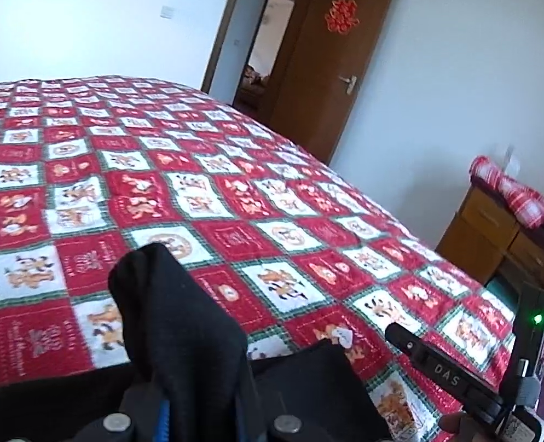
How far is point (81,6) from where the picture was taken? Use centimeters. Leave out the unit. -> 158.4
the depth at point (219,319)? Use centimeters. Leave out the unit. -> 11.1
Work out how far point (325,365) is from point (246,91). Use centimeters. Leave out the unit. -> 461.4
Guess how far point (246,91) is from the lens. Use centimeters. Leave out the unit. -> 443.5
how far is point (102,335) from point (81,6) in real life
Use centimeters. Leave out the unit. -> 226.5
